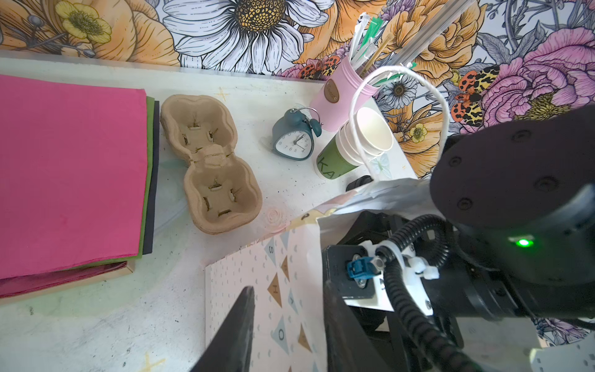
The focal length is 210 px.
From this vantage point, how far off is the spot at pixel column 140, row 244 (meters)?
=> About 0.228 m
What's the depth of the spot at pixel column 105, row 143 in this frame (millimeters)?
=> About 251 mm
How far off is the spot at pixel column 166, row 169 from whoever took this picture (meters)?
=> About 0.337 m
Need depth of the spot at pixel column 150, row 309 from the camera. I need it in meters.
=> About 0.262 m
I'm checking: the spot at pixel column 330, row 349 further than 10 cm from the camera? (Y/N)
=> N
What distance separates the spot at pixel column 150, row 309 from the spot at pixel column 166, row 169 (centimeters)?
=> About 18.6 cm
